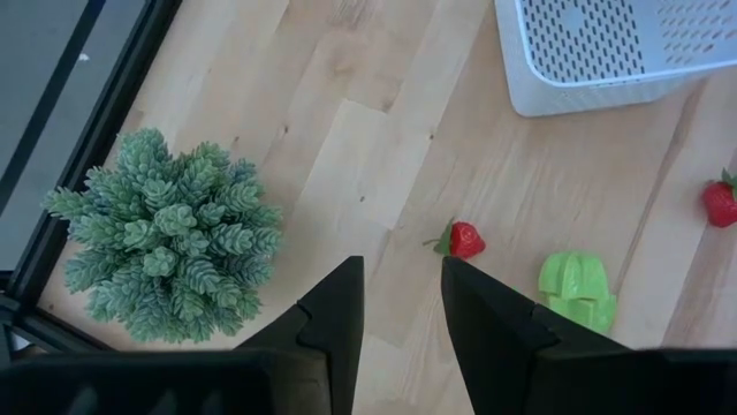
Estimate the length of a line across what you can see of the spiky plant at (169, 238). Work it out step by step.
Physical size ≈ 13.5 cm
Edges: (115, 170), (240, 327)
Size in the image = √((240 − 115)² + (327 − 170)²) = 201 px
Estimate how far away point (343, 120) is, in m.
0.35
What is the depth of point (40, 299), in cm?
36.9
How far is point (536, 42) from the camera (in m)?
0.33
